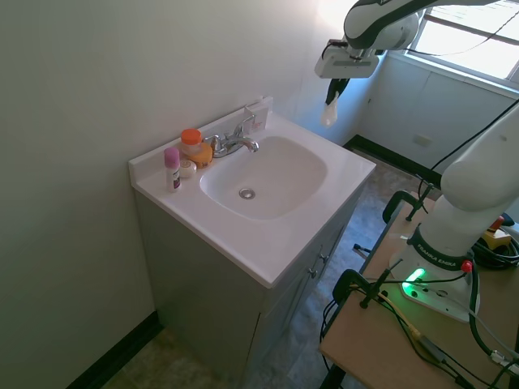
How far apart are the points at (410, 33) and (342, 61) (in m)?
0.187
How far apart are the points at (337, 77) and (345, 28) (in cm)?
19.9
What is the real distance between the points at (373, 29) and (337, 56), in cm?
17.7
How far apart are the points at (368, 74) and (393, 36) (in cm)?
23.4
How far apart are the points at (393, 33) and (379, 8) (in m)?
0.083
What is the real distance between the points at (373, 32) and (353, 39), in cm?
4.6
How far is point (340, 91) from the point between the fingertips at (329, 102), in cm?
4.8
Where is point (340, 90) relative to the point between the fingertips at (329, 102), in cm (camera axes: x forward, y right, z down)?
-4.1, 2.3, -2.5
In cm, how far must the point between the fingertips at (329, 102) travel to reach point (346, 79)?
8.8
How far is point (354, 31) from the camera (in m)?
0.708
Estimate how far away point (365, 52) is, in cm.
84.9
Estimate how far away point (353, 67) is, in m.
0.911
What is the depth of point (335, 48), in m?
0.849
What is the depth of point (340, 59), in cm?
87.2
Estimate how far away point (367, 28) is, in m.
0.687
